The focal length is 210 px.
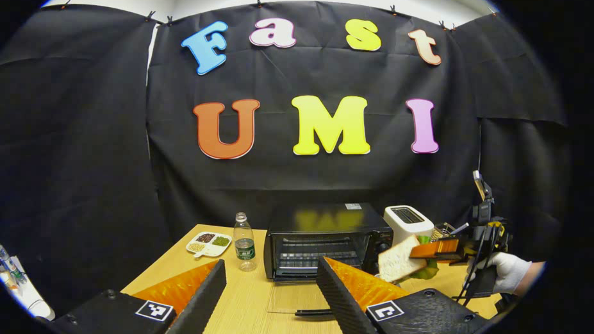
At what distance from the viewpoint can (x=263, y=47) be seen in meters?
0.787

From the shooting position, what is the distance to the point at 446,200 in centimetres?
82.8

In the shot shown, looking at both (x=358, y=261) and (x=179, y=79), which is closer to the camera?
(x=358, y=261)

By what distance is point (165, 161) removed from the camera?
2.721 feet

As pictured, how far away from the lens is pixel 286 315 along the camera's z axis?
0.362m

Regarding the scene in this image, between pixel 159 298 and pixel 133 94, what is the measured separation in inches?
39.18

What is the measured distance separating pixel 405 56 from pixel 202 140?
1122 millimetres

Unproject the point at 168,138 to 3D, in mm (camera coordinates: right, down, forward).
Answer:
(-586, -159, 803)

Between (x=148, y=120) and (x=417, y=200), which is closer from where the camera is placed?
(x=148, y=120)

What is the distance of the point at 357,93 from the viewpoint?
853 millimetres

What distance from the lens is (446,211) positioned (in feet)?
2.716

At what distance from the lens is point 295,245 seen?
617 millimetres

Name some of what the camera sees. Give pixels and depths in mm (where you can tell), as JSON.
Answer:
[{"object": "divided snack tray", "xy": [210, 244], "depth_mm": 627}, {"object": "sandwich", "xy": [397, 263]}, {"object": "water bottle", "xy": [243, 249]}, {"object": "toaster", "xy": [409, 222], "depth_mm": 536}]

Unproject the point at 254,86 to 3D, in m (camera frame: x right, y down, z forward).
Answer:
(-0.180, -0.403, 0.825)

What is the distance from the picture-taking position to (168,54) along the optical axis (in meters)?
0.732

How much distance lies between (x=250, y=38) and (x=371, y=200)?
1.029 m

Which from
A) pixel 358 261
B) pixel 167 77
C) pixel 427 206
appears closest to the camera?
pixel 358 261

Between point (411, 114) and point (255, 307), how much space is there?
104.7 cm
